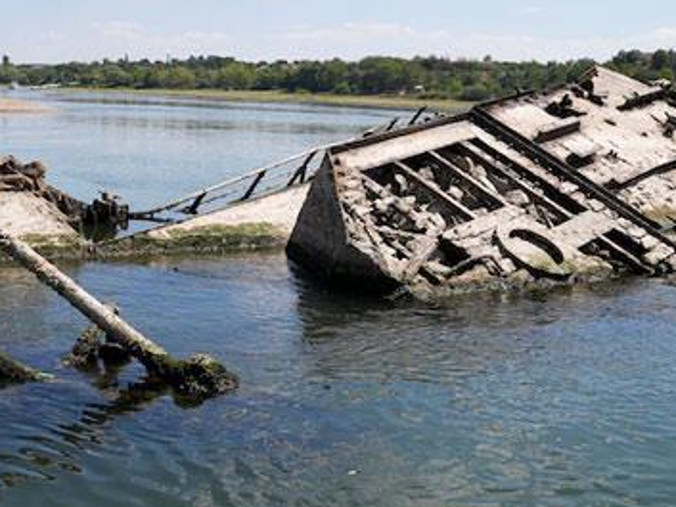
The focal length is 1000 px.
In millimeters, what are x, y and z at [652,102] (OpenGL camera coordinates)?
(8558, 4185, -29017)

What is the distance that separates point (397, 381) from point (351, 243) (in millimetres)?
4978

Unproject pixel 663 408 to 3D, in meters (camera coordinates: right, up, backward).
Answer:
(3.50, -1.69, -11.49)

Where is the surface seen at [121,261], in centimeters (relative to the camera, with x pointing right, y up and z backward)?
(-416, -15, -1885)

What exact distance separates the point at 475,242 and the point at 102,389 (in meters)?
8.17

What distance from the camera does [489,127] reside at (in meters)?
22.2

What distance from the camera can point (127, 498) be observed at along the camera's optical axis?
800 cm

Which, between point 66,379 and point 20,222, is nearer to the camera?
point 66,379

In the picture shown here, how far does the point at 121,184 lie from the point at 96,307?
2370 cm

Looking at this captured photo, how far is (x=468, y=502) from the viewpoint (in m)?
8.56

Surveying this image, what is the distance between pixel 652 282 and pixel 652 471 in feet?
32.1

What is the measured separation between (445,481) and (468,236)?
851 cm

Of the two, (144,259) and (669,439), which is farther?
(144,259)

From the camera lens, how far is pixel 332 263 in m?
17.3

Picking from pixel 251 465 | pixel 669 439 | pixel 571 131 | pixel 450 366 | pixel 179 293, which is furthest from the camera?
pixel 571 131

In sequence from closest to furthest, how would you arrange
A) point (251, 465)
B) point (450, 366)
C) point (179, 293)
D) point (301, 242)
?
point (251, 465)
point (450, 366)
point (179, 293)
point (301, 242)

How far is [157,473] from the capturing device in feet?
28.0

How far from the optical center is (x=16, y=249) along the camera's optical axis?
34.7 ft

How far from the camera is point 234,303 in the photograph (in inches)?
616

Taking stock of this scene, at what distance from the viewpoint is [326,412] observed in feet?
34.5

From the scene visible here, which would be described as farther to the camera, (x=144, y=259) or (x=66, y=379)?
(x=144, y=259)

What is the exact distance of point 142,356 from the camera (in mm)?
10607

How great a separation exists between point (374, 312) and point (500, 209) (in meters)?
4.07
